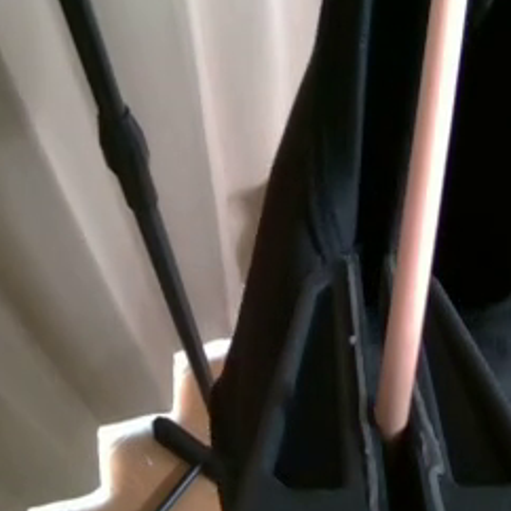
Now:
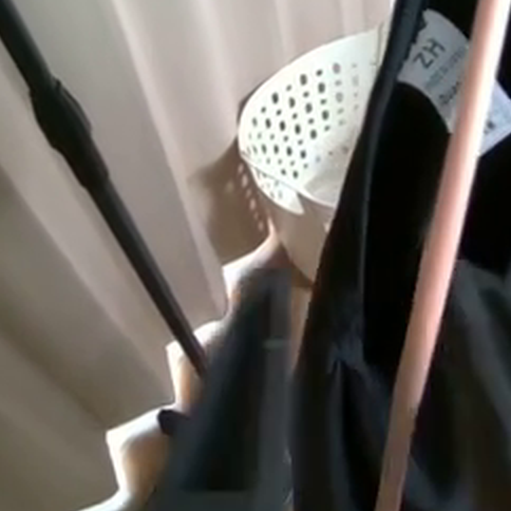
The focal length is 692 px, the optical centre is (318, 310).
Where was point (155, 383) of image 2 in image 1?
[155, 390]
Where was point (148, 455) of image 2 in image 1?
[134, 457]
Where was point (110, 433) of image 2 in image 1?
[103, 430]
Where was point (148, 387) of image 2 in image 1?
[148, 393]
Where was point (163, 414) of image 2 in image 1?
[158, 421]
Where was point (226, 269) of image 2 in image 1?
hidden
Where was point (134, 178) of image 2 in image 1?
[177, 192]
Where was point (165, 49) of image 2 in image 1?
[233, 75]
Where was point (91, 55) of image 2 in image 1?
[161, 71]
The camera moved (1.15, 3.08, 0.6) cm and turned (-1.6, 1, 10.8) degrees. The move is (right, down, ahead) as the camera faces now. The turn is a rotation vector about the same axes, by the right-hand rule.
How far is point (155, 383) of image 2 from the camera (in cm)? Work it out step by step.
In image 1: (155, 390)
Lens distortion: small
With the camera's turn undone = (155, 390) rotated by (1.6, -1, -10.8) degrees = (159, 401)
Parallax in y = 401 - 383 = 18 px
Pixels from centre = 401 - 310 = 91 px
Depth = (focal length * move down - pixels from centre * move ahead) / parallax = (692 * 3.08 - 91 * 0.6) / 18 = (2131.36 - 54.6) / 18 = 2076.76 / 18 = 115.4 cm
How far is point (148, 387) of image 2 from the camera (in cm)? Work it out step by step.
In image 1: (148, 393)
Lens distortion: small
With the camera's turn undone = (148, 393) rotated by (1.6, -1, -10.8) degrees = (153, 405)
Parallax in y = 405 - 387 = 18 px
Pixels from centre = 405 - 310 = 95 px
Depth = (focal length * move down - pixels from centre * move ahead) / parallax = (692 * 3.08 - 95 * 0.6) / 18 = (2131.36 - 57) / 18 = 2074.36 / 18 = 115.2 cm
